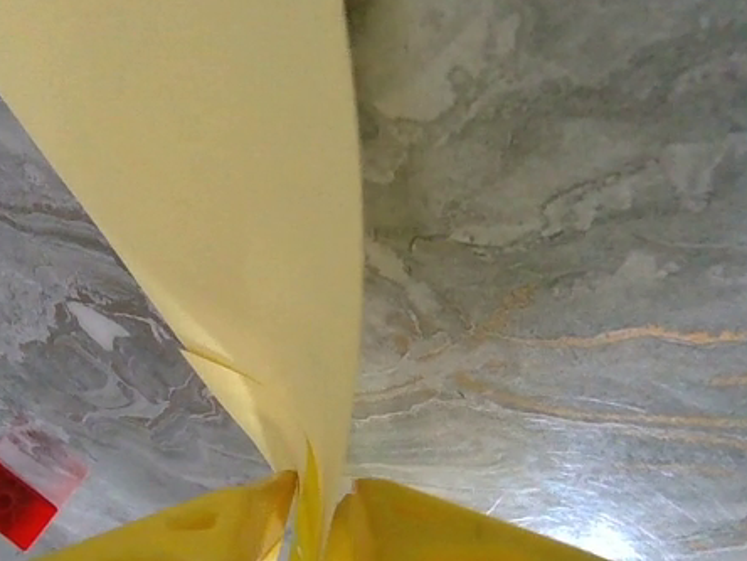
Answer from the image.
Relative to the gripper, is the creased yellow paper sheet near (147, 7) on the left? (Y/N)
Y
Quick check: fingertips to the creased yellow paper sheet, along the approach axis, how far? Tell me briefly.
Something like 2.3 cm.
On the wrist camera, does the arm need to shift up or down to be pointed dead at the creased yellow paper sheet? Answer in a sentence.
Move the hand up.
